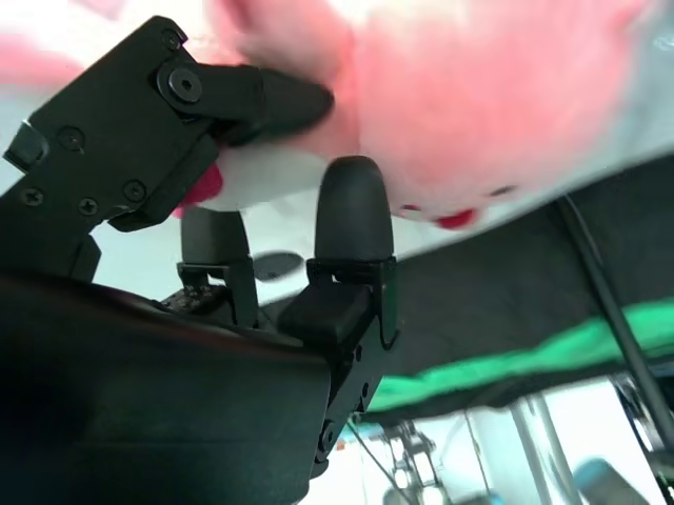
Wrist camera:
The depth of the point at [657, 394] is 0.424 m.
